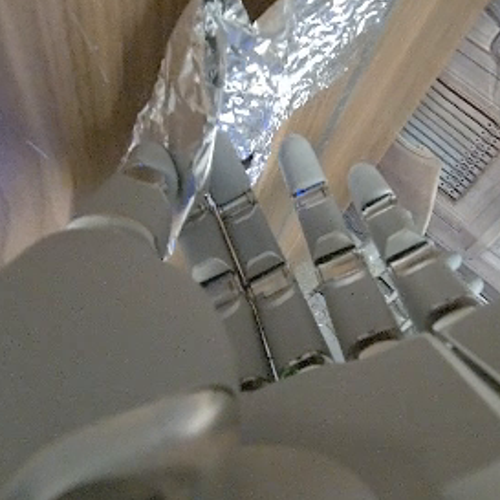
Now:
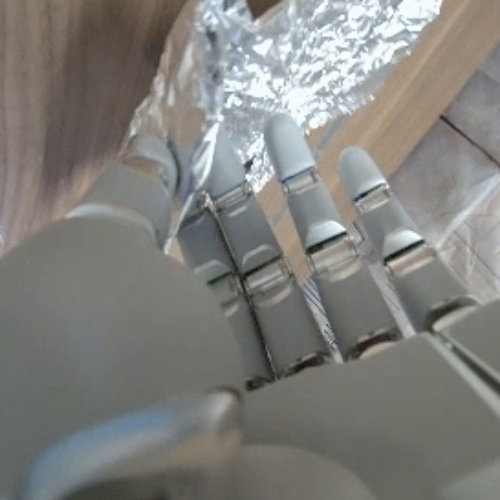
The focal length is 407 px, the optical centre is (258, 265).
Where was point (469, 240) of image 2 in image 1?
out of view
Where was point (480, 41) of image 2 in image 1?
out of view
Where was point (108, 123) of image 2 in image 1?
out of view
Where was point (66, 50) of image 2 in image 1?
out of view
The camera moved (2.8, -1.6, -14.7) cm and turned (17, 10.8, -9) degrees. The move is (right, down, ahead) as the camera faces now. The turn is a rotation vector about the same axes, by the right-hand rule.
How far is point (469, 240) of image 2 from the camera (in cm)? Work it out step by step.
Match in image 1: out of view, so can't triangulate
Depth ≈ 61.2 cm
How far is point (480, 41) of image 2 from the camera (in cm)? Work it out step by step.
Match in image 1: out of view, so can't triangulate
Depth ≈ 49.2 cm
